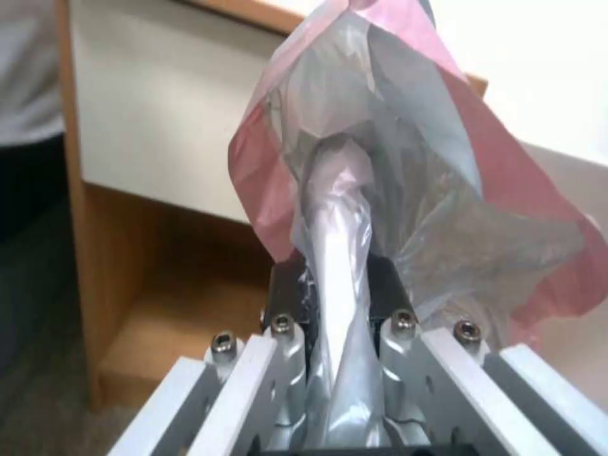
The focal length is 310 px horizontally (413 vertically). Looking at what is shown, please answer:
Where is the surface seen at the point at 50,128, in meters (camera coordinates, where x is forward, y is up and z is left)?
(0.332, 0.086, 0.276)

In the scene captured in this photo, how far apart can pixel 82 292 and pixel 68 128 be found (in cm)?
15.2

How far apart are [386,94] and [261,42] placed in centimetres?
19.5

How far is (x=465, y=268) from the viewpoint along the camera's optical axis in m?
0.16

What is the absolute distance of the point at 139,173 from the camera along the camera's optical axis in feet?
1.05

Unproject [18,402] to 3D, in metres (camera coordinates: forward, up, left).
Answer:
(0.419, -0.175, 0.390)

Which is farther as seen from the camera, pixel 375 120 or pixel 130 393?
pixel 130 393

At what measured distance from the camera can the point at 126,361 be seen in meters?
0.44

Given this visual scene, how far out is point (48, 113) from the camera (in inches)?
13.08

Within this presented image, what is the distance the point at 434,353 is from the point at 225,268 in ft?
1.90

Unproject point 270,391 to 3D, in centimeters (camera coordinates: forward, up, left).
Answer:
(8.2, -3.2, 0.9)

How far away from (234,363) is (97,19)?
29.1cm

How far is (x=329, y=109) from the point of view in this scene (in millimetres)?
127

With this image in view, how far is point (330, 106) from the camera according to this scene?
12.7cm

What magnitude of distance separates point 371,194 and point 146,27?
9.98 inches

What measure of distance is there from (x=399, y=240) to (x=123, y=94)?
279 millimetres

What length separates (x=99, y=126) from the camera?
0.30m

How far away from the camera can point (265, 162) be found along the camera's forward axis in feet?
0.45

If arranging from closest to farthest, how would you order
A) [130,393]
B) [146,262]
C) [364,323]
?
[364,323]
[130,393]
[146,262]

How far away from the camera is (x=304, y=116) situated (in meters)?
0.13

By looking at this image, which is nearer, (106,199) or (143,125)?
(143,125)

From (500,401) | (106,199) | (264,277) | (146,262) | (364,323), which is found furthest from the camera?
(264,277)

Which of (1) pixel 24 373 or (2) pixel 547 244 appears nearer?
(2) pixel 547 244
